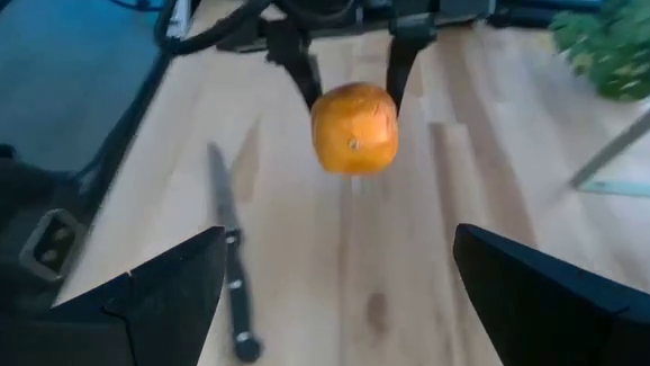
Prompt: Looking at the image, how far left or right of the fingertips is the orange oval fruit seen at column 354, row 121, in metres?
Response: About 0.013 m to the right.

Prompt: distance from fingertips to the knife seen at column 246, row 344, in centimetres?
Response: 19.2 cm away.

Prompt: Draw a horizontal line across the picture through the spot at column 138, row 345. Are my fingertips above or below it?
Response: The fingertips appear above the spot at column 138, row 345 in the picture.

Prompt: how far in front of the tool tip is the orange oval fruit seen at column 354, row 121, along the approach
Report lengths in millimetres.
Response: 111 mm.

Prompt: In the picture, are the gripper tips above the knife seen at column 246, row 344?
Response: Yes.

